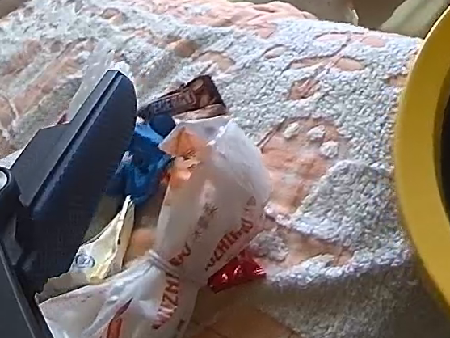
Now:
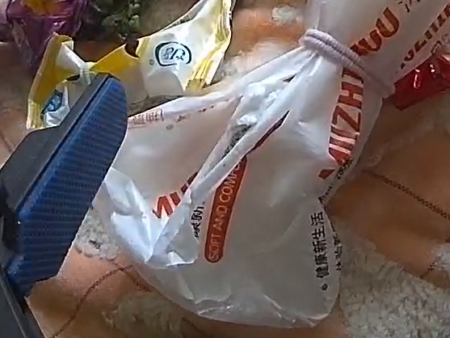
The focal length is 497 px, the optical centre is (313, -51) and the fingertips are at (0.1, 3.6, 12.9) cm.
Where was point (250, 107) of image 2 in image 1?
[114, 292]
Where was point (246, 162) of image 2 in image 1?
[120, 320]
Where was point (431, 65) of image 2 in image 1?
[234, 267]
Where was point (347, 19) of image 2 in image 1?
[165, 246]
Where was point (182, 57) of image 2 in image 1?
[89, 262]
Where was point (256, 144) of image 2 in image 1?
[119, 311]
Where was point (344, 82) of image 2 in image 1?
[167, 280]
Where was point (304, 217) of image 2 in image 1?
out of view
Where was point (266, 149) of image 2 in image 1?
[127, 313]
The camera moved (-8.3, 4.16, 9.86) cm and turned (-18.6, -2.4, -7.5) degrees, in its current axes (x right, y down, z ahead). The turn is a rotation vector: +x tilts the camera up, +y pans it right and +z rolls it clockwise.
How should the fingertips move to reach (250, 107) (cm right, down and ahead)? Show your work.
Match in image 1: (114, 292)
Lens distortion: too large to triangulate
Depth: about 12.1 cm
Right of the camera: about -1.6 cm
Down from the camera: about 4.0 cm
From the fingertips = (right, down, depth) - fingertips = (-1.6, 4.0, 12.1) - (0.1, 3.6, 12.9) = (-1.7, 0.4, -0.8) cm
Is that point where the fingertips would close? yes
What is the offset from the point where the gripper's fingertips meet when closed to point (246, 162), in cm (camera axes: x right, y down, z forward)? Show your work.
Match in image 1: (120, 320)
Lens distortion: too large to triangulate
Depth: about 11.3 cm
Right of the camera: about -1.6 cm
Down from the camera: about 5.2 cm
From the fingertips = (right, down, depth) - fingertips = (-1.6, 5.2, 11.3) - (0.1, 3.6, 12.9) = (-1.7, 1.6, -1.6) cm
Is that point where the fingertips would close? maybe
